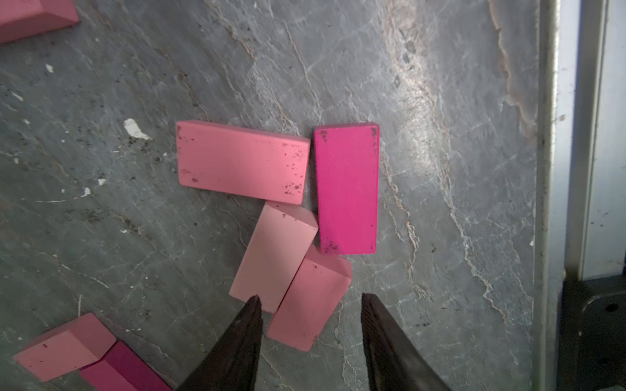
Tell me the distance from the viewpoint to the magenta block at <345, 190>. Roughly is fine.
10cm
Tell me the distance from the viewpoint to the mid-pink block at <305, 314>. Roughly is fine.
13cm
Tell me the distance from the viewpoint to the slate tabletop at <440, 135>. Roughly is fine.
11cm
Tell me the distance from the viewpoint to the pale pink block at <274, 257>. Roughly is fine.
12cm
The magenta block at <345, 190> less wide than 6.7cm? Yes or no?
Yes
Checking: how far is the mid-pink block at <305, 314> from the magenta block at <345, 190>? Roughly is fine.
8cm
